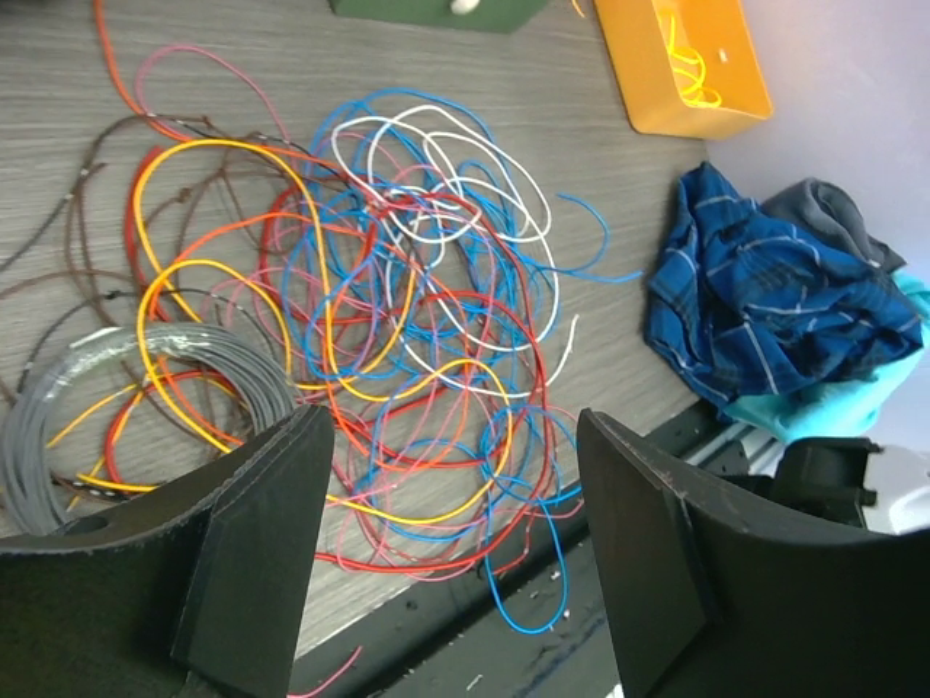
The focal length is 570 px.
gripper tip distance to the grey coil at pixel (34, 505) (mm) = 189
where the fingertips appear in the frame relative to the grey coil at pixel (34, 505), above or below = above
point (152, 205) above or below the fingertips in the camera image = above
